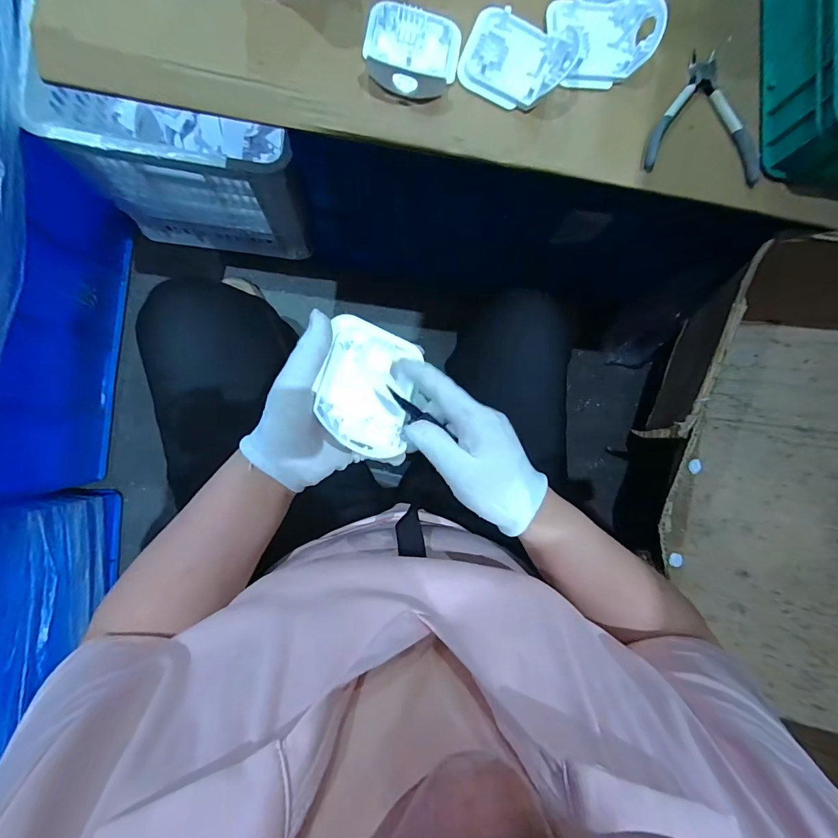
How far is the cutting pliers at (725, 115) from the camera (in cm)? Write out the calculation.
Opposite edges: (693, 52), (751, 188)
Actual size parallel to the image plane ≈ 15.4 cm
Size in pixels = √((751 - 693)² + (188 - 52)²) = 148 px
Focal length ≈ 400 px
Distance = focal length · actual size / size in pixels = 400 · 15.4 / 148 = 41.6 cm
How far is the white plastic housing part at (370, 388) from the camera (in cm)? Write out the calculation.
Opposite edges: (377, 325), (353, 452)
Actual size parallel to the image plane ≈ 10.2 cm
Size in pixels = √((377 - 353)² + (452 - 325)²) = 129 px
Distance = focal length · actual size / size in pixels = 400 · 10.2 / 129 = 31.6 cm
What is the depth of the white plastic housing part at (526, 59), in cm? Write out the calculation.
Opposite edges: (472, 27), (572, 70)
Actual size parallel to the image plane ≈ 10.4 cm
Size in pixels = √((572 - 472)² + (70 - 27)²) = 109 px
Distance = focal length · actual size / size in pixels = 400 · 10.4 / 109 = 38.2 cm
